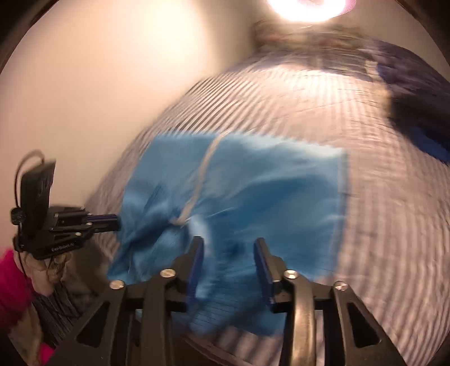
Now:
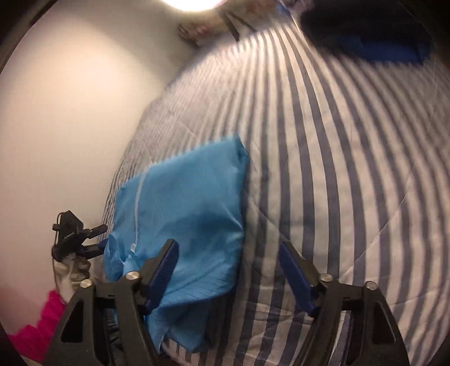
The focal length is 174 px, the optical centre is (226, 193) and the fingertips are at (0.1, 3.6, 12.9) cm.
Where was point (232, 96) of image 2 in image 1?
[312, 115]
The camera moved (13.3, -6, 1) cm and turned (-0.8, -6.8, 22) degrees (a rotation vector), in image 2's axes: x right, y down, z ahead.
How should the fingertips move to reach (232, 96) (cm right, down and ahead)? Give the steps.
In image 1: (312, 115)
Lens distortion: too large to triangulate
Estimated depth ≈ 27.7 cm
Right of the camera ≈ 1.1 cm
Down from the camera ≈ -17.4 cm
Offset = (right, down, depth) - fingertips = (1.1, -17.4, 27.7) - (0.1, 3.6, 12.9) = (1.0, -21.0, 14.8) cm
Would the fingertips close on that exact spot? no
